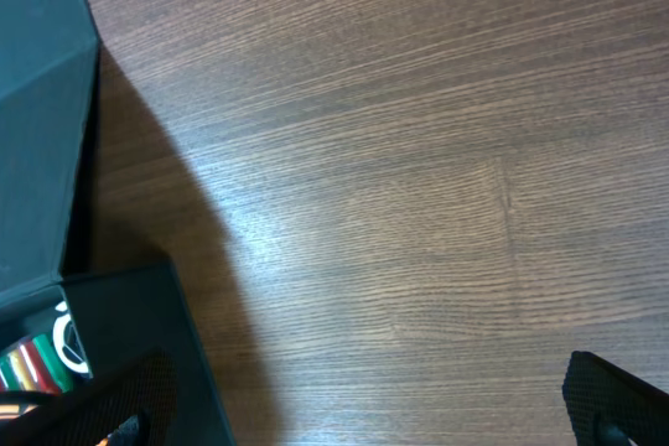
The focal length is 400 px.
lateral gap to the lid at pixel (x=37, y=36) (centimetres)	25.3 to the left
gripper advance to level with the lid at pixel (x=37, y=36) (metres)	0.256
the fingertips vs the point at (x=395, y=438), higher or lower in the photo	higher
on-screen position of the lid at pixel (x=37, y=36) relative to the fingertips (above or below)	above
